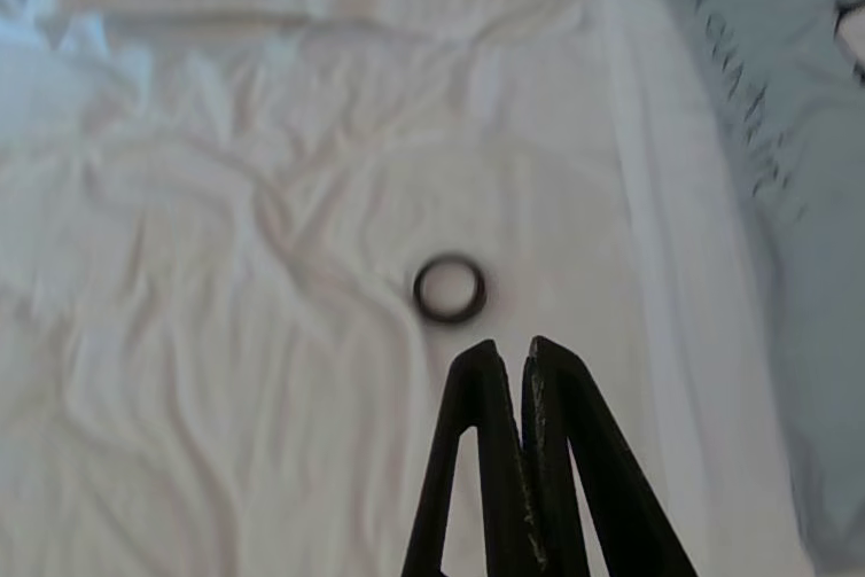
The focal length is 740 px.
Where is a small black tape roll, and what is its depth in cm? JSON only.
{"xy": [450, 259], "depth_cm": 57.2}
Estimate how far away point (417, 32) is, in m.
0.69
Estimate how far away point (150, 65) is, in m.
0.69
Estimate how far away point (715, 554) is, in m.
0.45
